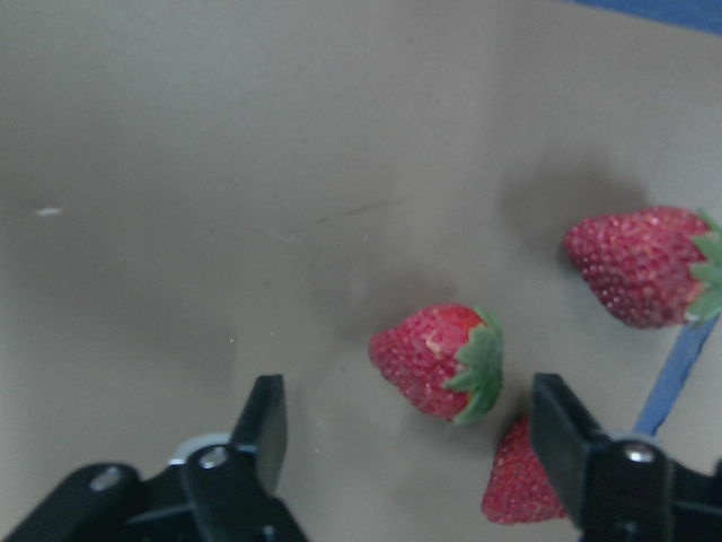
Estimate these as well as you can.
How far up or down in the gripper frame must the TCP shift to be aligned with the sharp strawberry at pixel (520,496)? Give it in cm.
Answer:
down 2.4
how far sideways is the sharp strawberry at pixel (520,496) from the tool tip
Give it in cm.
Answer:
right 3.2
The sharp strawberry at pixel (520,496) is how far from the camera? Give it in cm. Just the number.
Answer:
15.1
